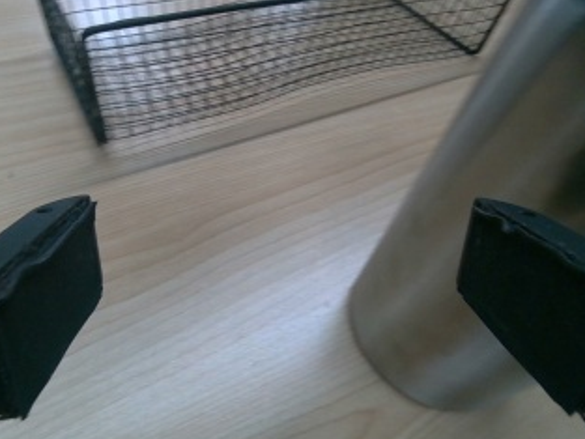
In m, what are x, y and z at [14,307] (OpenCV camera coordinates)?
(-0.044, 0.014, 0.059)

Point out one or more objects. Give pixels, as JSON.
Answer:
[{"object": "tumbler", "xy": [513, 200]}, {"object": "basket", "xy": [167, 60]}]

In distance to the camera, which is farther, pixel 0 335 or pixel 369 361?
pixel 369 361

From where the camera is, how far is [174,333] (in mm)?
191

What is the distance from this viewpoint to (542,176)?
11.0 centimetres

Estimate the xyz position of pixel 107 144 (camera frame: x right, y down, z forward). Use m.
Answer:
(-0.122, -0.049, 0.257)

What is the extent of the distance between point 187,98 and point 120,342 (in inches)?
7.41

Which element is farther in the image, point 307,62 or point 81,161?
point 307,62

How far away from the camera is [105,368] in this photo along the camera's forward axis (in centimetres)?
17.5

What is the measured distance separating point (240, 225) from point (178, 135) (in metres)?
0.09

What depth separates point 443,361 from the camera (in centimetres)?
16.6

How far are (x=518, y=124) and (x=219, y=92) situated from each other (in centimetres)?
24.0

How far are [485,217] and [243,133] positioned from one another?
216 mm

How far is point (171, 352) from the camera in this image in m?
0.18

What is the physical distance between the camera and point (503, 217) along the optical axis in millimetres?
89

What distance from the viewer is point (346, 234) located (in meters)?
0.24

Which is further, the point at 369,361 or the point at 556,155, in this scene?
the point at 369,361

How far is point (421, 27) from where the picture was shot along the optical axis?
42.9 cm
